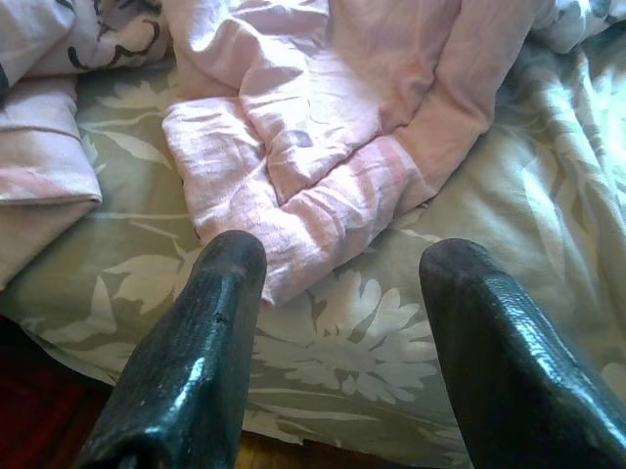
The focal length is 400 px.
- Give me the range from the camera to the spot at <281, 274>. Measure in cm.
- From where the picture was taken, the spot at <281, 274> is about 18.6 cm away.
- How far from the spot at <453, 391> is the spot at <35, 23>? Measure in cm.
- The real-world distance between the spot at <35, 23> and the spot at <453, 391> is approximately 27.7 cm.
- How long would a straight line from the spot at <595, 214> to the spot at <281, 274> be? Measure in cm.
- As the crow flies, the spot at <595, 214> to the spot at <281, 274> is 16.5 cm.
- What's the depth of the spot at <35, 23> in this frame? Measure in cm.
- The distance from the camera to the spot at <35, 23> is 22.1 cm.
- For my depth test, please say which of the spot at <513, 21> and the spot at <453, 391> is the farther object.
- Between the spot at <453, 391> and the spot at <513, 21>, the one that lies farther from the camera is the spot at <513, 21>.
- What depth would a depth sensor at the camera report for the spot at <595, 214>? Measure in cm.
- The range from the camera to the spot at <595, 214> is 20.1 cm.
